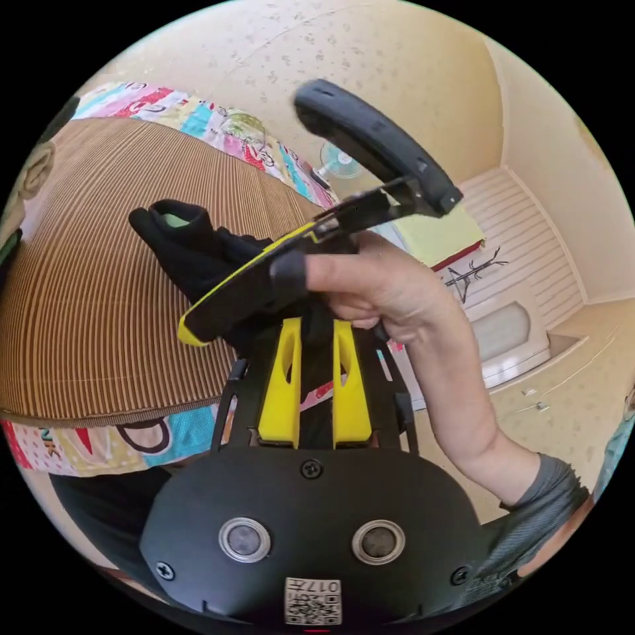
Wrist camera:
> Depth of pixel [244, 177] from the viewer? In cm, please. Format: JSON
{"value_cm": 52.7}
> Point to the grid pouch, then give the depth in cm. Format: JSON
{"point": null, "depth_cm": null}
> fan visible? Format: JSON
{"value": true}
